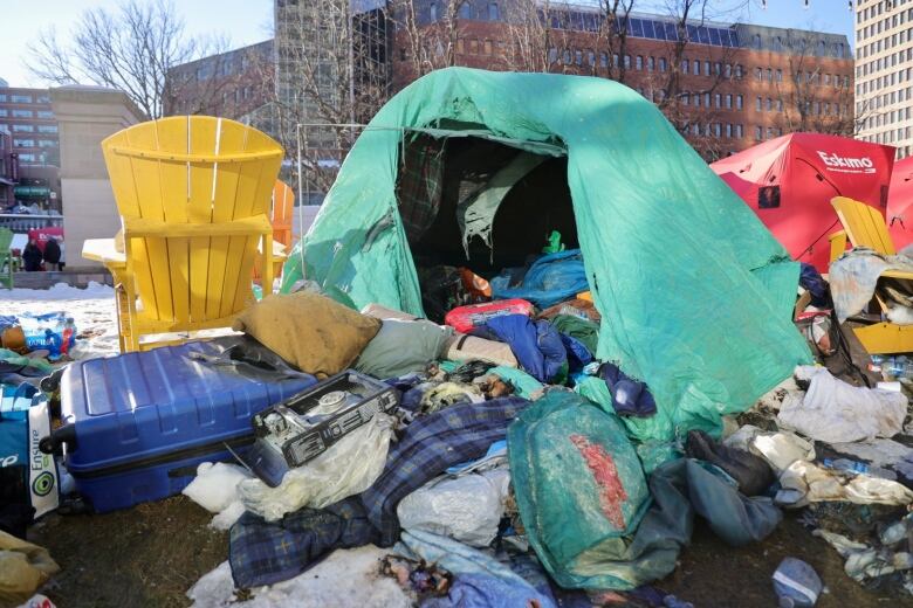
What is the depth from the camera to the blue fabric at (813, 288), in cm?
482.8
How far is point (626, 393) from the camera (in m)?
3.174
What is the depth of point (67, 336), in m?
5.156
